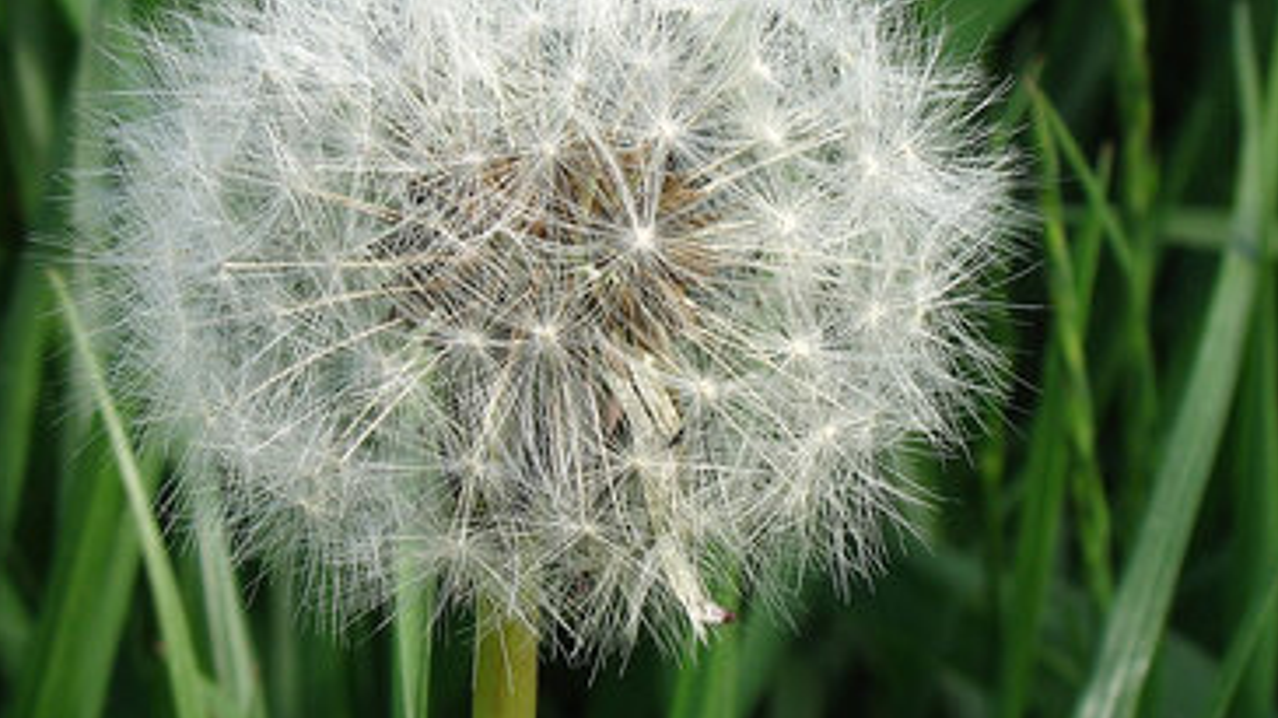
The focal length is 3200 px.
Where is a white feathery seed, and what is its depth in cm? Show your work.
Position in the image: (547, 243)
Edge pixels: (99, 201), (975, 278)
Apparent size = sqrt((975 - 99)^2 + (278 - 201)^2) = 879 px
True size: about 4.7 cm
Depth = focal length * true size / apparent size = 3200 * 4.7 / 879 = 17.1 cm
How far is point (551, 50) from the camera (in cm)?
17.3
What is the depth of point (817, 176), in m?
0.175
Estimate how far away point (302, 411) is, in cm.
16.9
